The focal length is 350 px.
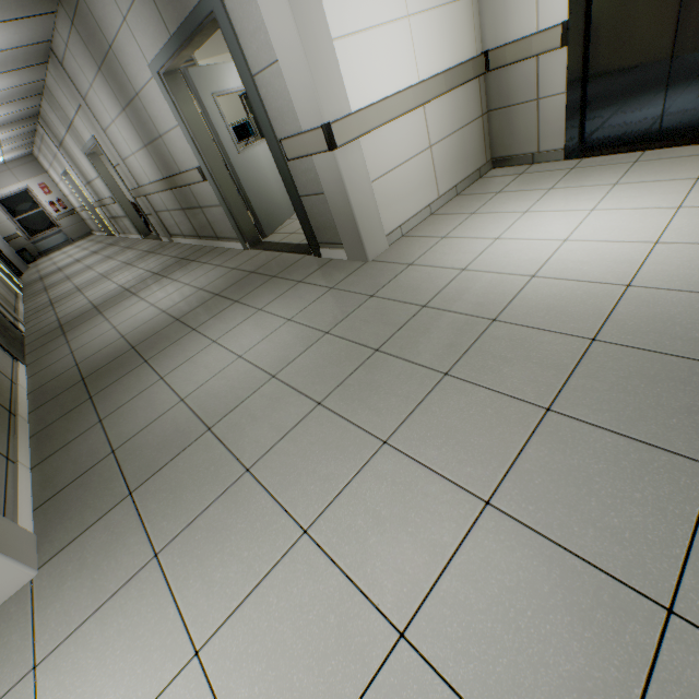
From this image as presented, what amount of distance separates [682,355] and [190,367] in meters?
2.98

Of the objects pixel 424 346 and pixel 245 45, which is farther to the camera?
pixel 245 45

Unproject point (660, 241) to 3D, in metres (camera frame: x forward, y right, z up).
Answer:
(2.11, 1.87, 0.65)

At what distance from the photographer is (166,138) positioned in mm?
4688

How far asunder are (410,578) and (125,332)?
403 centimetres

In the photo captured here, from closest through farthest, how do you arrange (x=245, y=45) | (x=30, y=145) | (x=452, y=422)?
(x=452, y=422) < (x=245, y=45) < (x=30, y=145)

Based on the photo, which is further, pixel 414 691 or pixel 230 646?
pixel 230 646

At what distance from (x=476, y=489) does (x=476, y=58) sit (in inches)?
166

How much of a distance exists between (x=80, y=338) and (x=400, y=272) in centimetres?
405

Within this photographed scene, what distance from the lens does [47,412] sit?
2.99 m

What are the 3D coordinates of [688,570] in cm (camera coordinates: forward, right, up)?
(95, 92, -60)

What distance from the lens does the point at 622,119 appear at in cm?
330

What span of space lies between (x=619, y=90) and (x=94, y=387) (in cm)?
544

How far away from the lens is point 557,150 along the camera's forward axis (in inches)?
146

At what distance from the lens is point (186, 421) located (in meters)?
2.24

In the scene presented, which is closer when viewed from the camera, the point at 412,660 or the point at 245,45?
the point at 412,660

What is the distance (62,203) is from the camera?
14.6m

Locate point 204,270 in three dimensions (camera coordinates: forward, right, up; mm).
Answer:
(4910, -2033, 1112)

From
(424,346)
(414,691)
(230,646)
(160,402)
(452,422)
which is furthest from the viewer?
(160,402)

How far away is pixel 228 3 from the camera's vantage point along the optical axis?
260cm

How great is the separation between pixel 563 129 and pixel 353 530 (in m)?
4.28

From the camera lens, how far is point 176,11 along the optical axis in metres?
3.04

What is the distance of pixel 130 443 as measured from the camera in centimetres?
224
